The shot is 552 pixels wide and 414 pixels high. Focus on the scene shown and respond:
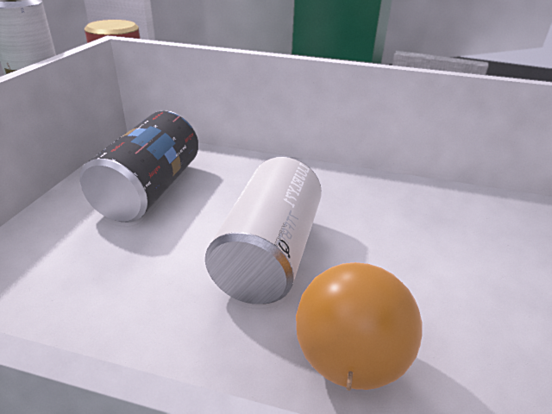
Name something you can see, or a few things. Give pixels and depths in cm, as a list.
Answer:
- can [139,166]: 37.0 cm

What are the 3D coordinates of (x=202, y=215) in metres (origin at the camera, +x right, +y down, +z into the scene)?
(-0.071, 0.008, 0.410)

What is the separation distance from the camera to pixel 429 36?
153.59 inches

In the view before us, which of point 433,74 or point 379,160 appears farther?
point 379,160

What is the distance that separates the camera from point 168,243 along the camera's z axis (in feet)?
1.226

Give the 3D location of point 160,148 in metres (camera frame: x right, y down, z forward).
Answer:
(-0.109, -0.055, 0.401)

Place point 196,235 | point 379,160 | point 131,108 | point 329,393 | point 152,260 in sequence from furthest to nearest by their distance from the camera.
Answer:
point 131,108, point 379,160, point 196,235, point 152,260, point 329,393

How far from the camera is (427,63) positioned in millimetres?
2350

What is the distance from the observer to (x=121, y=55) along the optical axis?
1.639 ft

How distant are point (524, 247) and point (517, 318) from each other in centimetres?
9.5

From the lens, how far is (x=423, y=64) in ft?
7.741

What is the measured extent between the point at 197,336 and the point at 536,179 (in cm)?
38.7

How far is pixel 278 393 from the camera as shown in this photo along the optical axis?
0.260 metres

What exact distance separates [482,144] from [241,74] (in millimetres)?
270

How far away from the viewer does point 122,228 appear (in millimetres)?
389

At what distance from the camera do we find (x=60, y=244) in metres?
0.368

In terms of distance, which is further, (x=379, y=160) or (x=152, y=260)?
(x=379, y=160)

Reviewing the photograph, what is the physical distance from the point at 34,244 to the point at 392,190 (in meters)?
0.351
